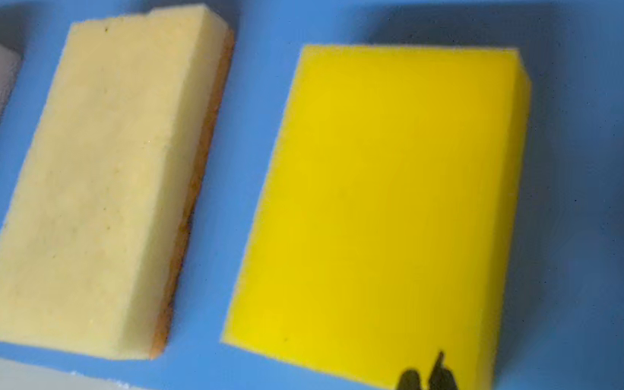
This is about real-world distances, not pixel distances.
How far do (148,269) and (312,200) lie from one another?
6.7 cm

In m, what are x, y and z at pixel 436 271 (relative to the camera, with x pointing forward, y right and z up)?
(0.127, 0.031, -0.017)

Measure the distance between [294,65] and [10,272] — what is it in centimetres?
11.8

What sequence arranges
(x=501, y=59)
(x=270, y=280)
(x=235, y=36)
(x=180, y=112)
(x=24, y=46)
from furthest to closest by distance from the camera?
(x=24, y=46), (x=235, y=36), (x=180, y=112), (x=270, y=280), (x=501, y=59)

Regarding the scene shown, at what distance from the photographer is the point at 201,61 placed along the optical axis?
0.655 feet

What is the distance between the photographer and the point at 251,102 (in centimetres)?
20.3

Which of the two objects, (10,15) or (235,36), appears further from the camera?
(10,15)

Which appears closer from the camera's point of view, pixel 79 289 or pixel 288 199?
pixel 288 199

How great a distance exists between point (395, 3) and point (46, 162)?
0.14 metres

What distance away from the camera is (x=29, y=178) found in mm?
221

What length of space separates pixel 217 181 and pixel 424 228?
0.10m

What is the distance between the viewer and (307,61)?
16.1 cm

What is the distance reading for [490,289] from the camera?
12.6 centimetres

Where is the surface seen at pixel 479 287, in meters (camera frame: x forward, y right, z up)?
(0.122, 0.041, -0.021)

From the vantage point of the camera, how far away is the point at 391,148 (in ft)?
0.46

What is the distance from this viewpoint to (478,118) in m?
0.13

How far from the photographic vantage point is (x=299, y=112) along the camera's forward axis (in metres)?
0.16

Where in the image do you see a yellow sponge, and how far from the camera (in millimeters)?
(387, 204), 137 millimeters
